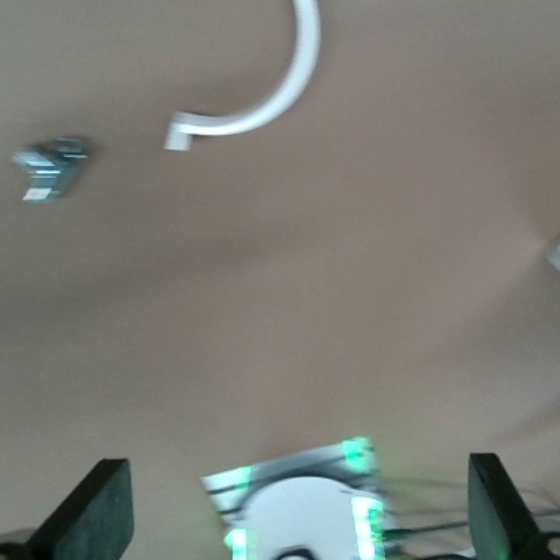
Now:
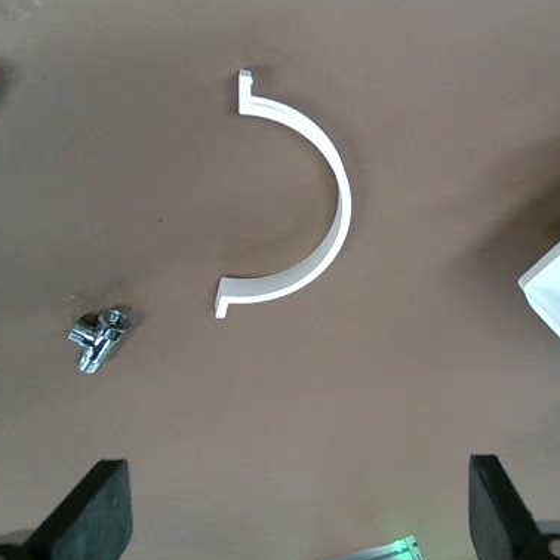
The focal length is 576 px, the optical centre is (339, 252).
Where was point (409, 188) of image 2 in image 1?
[374, 30]
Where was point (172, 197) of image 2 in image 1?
[136, 14]
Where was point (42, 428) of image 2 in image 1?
out of view
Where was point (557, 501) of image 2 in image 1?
[509, 411]
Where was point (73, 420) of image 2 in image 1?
[22, 263]
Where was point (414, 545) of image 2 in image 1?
[369, 450]
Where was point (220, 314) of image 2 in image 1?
[177, 146]
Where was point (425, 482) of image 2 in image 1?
[380, 373]
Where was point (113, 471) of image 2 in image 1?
on the gripper
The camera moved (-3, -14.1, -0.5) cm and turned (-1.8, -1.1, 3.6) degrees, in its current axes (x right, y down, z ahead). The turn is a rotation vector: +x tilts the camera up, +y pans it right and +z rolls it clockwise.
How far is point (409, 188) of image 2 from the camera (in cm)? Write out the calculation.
In image 1: (374, 30)
Lens distortion: small
Corrected for the turn = (374, 30) rotated by (1.8, 1.1, -3.6) degrees = (371, 7)
Disparity in y = 7 − 188 = -181 px
Pixels from centre = 7 − 252 = -245 px
Depth = (focal length × move down − pixels from centre × move ahead) / disparity = (576 × (-14.1) − (-245) × (-0.5)) / (-181) = (-8121.6 − 122.5) / (-181) = -8244.1 / (-181) = 45.5 cm
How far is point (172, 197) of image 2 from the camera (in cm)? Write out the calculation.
In image 1: (136, 14)
Lens distortion: small
Corrected for the turn = (136, 14) rotated by (1.8, 1.1, -3.6) degrees = (131, 7)
Disparity in y = 7 − 197 = -190 px
Pixels from centre = 7 − 252 = -245 px
Depth = (focal length × move down − pixels from centre × move ahead) / disparity = (576 × (-14.1) − (-245) × (-0.5)) / (-190) = (-8121.6 − 122.5) / (-190) = -8244.1 / (-190) = 43.4 cm
